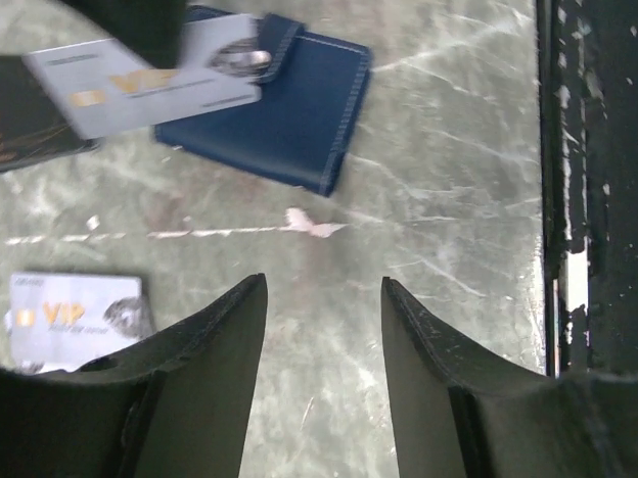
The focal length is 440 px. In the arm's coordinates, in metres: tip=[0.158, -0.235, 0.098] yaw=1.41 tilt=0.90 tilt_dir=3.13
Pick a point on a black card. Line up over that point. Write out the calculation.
Black card: pixel (15, 128)
Where the gripper would land: (361, 267)
Error right in the image ≈ -0.207 m
Error up in the image ≈ 0.080 m
Image right, in the arm's axes = (cos(yaw), sin(yaw)) = (cos(1.41), sin(1.41)) = (0.160, 0.987)
Image up, in the arm's axes = (-sin(yaw), cos(yaw)) = (-0.987, 0.160)
Move = error right × image right + error up × image up = -0.207 × (0.160, 0.987) + 0.080 × (-0.987, 0.160) = (-0.112, -0.192) m
New position = tip + move = (0.158, -0.235) + (-0.112, -0.192) = (0.046, -0.427) m
Distance to move = √((-0.112)² + (-0.192)²) = 0.222 m
Lined up to begin with (within 0.02 m)? 0.222 ≥ 0.02, so no
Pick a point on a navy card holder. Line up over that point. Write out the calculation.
Navy card holder: pixel (280, 136)
Where the gripper would land: (361, 267)
Error right in the image ≈ -0.040 m
Error up in the image ≈ 0.068 m
Image right, in the arm's axes = (cos(yaw), sin(yaw)) = (cos(1.41), sin(1.41)) = (0.160, 0.987)
Image up, in the arm's axes = (-sin(yaw), cos(yaw)) = (-0.987, 0.160)
Move = error right × image right + error up × image up = -0.040 × (0.160, 0.987) + 0.068 × (-0.987, 0.160) = (-0.074, -0.029) m
New position = tip + move = (0.158, -0.235) + (-0.074, -0.029) = (0.084, -0.264) m
Distance to move = √((-0.074)² + (-0.029)²) = 0.079 m
Lined up to begin with (within 0.02 m)? 0.079 ≥ 0.02, so no
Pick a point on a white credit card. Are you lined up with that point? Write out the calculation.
White credit card: pixel (115, 95)
Where the gripper would land: (361, 267)
Error right in the image ≈ -0.100 m
Error up in the image ≈ 0.078 m
Image right, in the arm's axes = (cos(yaw), sin(yaw)) = (cos(1.41), sin(1.41)) = (0.160, 0.987)
Image up, in the arm's axes = (-sin(yaw), cos(yaw)) = (-0.987, 0.160)
Move = error right × image right + error up × image up = -0.100 × (0.160, 0.987) + 0.078 × (-0.987, 0.160) = (-0.093, -0.086) m
New position = tip + move = (0.158, -0.235) + (-0.093, -0.086) = (0.065, -0.321) m
Distance to move = √((-0.093)² + (-0.086)²) = 0.127 m
Lined up (within 0.02 m)? 0.127 ≥ 0.02, so no
